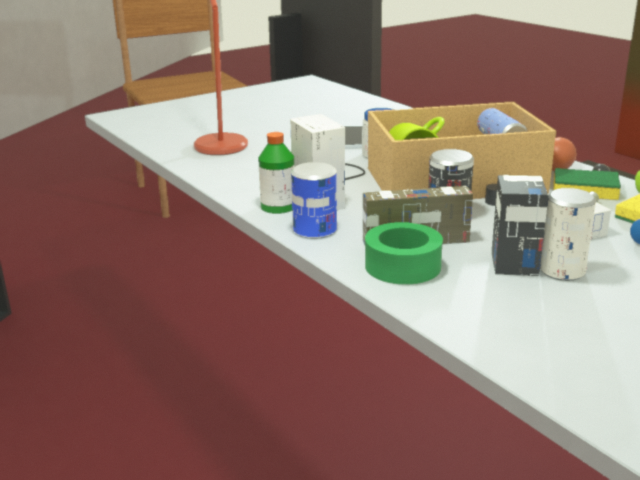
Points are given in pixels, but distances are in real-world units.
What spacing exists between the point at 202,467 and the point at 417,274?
90.4 cm

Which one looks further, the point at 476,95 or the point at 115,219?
the point at 476,95

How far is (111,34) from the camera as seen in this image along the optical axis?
16.098ft

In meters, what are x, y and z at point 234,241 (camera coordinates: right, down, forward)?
(-0.317, 0.006, 2.884)

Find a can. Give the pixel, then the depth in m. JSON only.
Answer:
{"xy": [314, 200], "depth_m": 1.249}

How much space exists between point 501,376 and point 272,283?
169.9 centimetres

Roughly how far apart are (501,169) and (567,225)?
331 millimetres

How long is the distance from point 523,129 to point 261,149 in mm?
576

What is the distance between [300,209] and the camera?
49.78 inches

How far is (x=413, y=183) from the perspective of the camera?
1393mm

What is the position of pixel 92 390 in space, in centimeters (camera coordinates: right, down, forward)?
(-60.2, 39.8, 205.9)

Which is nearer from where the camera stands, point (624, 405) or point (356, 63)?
point (624, 405)

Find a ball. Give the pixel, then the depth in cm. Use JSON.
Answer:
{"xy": [563, 154], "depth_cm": 150.6}

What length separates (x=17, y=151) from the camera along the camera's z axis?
3890 millimetres

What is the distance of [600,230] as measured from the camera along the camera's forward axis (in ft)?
4.141

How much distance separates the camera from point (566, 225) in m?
1.097

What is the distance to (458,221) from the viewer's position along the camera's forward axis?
4.069 ft

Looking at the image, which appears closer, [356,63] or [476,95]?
[356,63]

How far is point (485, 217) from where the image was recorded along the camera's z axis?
1.350 metres
